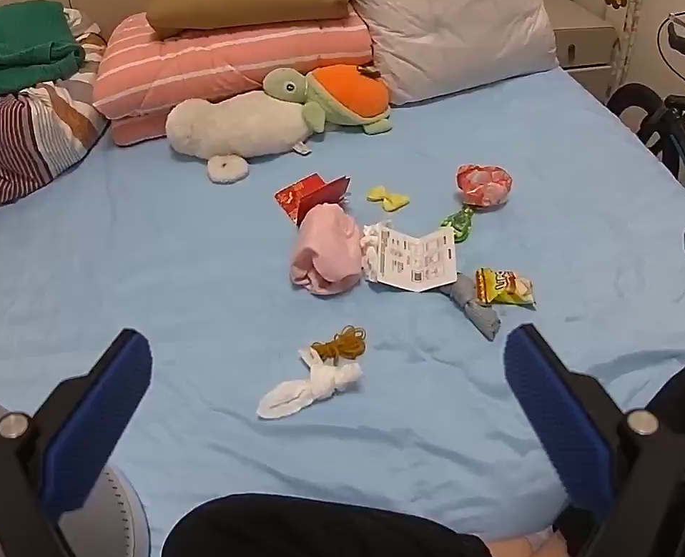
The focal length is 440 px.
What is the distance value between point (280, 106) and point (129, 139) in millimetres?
381

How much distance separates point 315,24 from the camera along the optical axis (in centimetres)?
78.4

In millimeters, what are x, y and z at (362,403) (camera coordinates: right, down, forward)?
(24, 154, 522)

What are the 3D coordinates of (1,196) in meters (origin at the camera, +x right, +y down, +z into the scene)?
(-0.810, -0.159, 0.798)

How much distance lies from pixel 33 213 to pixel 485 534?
39.81 inches

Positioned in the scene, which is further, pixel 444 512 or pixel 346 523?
pixel 444 512

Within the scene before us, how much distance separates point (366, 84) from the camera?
0.79 m

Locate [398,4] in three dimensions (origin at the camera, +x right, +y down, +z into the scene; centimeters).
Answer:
(11.8, -54.0, 74.9)

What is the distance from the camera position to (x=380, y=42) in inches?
31.42

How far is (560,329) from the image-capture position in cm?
55.0

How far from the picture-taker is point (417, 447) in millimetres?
485

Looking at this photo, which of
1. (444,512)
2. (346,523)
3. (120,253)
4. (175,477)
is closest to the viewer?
(346,523)

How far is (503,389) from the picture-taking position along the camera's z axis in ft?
1.68

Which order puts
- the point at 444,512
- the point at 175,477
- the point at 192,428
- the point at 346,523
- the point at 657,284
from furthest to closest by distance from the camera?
the point at 657,284, the point at 192,428, the point at 175,477, the point at 444,512, the point at 346,523

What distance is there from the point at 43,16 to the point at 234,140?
71.3cm

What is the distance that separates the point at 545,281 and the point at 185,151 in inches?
27.12

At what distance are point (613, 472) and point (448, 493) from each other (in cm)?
43.9

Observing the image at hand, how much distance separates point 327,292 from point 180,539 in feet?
1.24

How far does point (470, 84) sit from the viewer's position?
87.4cm

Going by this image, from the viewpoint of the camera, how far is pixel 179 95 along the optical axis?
78.6 centimetres

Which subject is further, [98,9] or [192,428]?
[98,9]

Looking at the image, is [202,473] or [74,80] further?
[74,80]

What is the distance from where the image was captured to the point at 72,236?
28.91 inches
